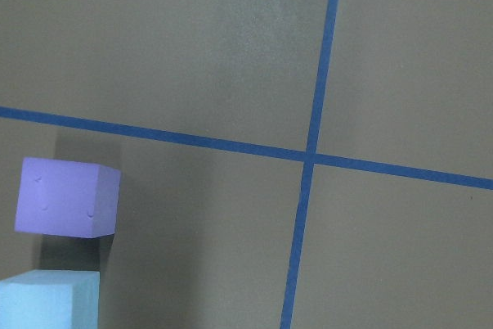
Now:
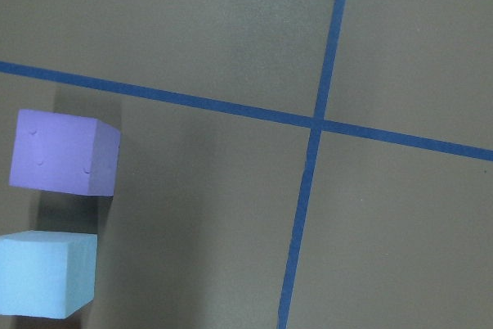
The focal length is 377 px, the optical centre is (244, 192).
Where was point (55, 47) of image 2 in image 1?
[55, 92]
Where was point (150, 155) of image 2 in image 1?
[149, 192]
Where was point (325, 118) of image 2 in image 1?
[317, 152]
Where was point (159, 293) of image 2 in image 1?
[161, 327]
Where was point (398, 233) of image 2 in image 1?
[391, 260]
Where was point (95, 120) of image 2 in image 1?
[97, 166]
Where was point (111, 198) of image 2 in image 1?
[112, 236]
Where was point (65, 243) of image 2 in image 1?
[70, 285]
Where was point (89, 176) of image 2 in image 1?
[92, 219]
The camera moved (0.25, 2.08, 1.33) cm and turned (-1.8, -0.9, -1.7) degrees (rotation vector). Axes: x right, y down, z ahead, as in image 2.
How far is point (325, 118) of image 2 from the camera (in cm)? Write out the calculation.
In image 1: (317, 152)
Lens distortion: small
With the camera's turn undone = (317, 152) rotated by (1.8, 0.9, 1.7) degrees = (325, 142)
Parallax in y = 142 - 118 = 24 px
Pixels from centre = 142 - 192 = -50 px
Depth = (focal length · move down - pixels from centre · move ahead) / parallax = (377 · 2.08 - (-50) · 1.33) / 24 = (784.16 - (-66.5)) / 24 = 850.66 / 24 = 35.4 cm
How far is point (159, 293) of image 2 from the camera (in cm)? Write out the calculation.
In image 1: (161, 327)
Lens distortion: small
With the camera's turn undone = (161, 327) rotated by (1.8, 0.9, 1.7) degrees = (164, 311)
Parallax in y = 311 - 293 = 18 px
Pixels from centre = 311 - 192 = 119 px
Depth = (focal length · move down - pixels from centre · move ahead) / parallax = (377 · 2.08 - 119 · 1.33) / 18 = (784.16 - 158.27) / 18 = 625.89 / 18 = 34.8 cm
